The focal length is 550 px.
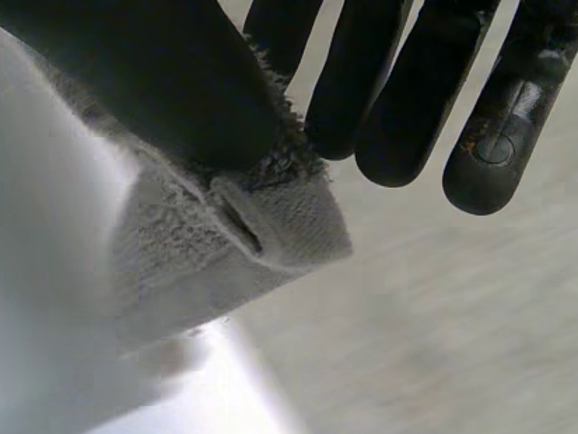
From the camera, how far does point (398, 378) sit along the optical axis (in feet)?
1.854

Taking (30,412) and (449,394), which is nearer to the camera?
(30,412)

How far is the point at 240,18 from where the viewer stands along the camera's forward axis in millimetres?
619

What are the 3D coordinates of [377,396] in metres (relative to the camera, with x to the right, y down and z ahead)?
(0.092, 0.186, 0.572)

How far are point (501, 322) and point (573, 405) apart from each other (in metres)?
0.098

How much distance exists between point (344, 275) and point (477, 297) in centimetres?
13.6

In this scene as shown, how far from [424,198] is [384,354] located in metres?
0.167

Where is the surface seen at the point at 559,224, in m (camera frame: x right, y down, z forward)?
(0.257, 0.007, 0.512)

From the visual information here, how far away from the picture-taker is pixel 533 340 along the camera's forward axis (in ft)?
1.709

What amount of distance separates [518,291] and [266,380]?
282 mm

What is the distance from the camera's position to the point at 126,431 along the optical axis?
426 millimetres

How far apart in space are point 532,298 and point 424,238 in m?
0.117

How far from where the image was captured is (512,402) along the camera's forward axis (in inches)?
20.80

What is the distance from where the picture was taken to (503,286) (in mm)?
530

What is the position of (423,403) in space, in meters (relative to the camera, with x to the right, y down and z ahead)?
(0.136, 0.189, 0.557)

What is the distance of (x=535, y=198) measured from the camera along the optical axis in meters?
0.518

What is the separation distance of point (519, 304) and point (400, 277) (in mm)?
117

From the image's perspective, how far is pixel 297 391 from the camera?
1.971ft

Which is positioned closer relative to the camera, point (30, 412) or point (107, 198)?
point (30, 412)

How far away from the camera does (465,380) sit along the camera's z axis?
0.543m
